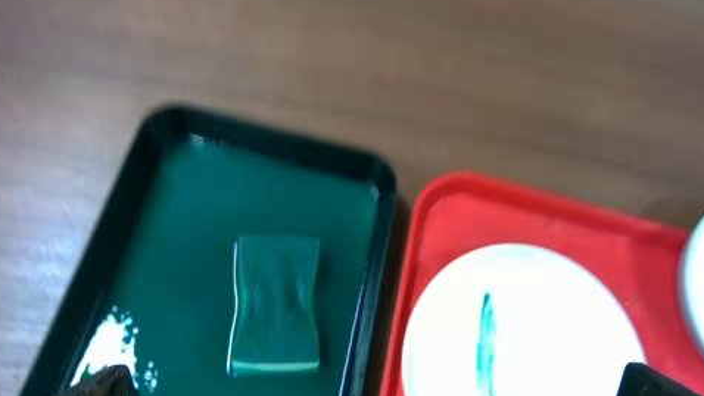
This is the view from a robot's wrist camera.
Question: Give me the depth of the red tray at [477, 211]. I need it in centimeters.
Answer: 40.1 cm

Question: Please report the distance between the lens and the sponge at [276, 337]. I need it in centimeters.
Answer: 30.5 cm

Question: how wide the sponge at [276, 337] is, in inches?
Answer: 2.0 in

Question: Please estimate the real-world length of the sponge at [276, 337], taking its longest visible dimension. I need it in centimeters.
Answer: 9.0 cm

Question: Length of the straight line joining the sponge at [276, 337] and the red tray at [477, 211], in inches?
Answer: 7.7 in

